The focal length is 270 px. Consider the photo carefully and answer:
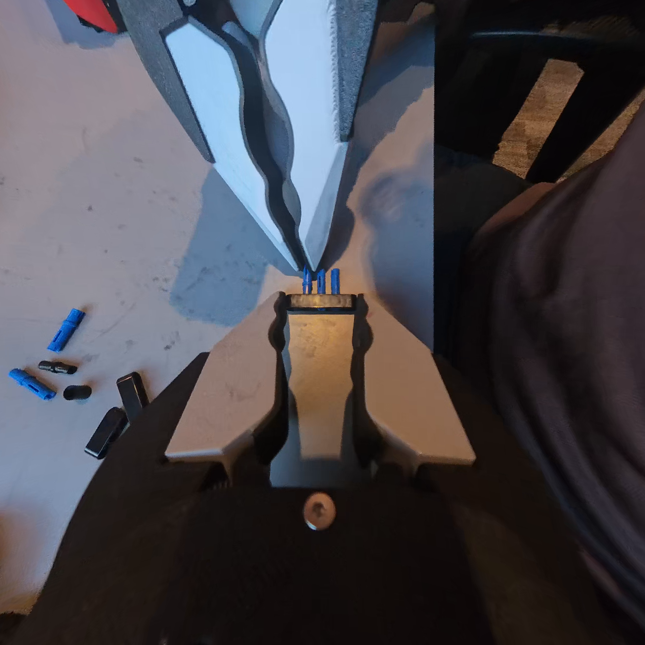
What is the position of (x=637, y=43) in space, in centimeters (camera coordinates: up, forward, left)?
(20.4, 19.8, -23.1)

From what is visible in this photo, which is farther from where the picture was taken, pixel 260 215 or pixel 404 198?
pixel 404 198

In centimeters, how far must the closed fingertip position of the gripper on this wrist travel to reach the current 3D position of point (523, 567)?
12.6

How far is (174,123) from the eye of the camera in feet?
0.596

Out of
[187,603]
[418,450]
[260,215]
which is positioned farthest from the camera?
[260,215]

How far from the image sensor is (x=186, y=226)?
16.4 cm

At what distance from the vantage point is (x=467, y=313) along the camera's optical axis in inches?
8.83

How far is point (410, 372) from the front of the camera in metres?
0.085

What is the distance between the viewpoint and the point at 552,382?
0.497ft

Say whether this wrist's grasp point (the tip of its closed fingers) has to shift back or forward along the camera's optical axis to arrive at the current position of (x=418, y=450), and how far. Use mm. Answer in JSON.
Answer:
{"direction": "back", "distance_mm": 89}

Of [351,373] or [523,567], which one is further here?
[351,373]

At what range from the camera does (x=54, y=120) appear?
180mm

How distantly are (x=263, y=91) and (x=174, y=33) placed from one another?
0.038 meters

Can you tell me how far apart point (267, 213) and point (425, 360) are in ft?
0.315

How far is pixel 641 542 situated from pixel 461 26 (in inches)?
13.56

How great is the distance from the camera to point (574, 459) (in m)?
0.143

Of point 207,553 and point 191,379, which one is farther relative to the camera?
point 191,379

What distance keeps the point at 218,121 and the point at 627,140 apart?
0.722ft

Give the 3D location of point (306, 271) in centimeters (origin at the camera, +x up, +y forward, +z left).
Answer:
(2.9, 15.4, 0.9)

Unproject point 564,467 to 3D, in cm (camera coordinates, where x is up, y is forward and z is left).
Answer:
(-7.9, 14.8, -13.2)

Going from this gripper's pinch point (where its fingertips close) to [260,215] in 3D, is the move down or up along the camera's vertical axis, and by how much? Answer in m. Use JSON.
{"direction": "up", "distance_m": 0.036}

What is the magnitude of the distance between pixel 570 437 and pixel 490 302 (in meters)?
0.094

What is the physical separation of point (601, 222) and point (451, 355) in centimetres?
12.5

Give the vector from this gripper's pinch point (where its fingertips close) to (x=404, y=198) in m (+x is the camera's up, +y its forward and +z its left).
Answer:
(0.063, 0.019, -0.052)

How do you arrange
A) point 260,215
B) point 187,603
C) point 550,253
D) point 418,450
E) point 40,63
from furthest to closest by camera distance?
1. point 40,63
2. point 550,253
3. point 260,215
4. point 418,450
5. point 187,603

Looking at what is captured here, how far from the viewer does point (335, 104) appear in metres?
0.095

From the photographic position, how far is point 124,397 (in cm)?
13.4
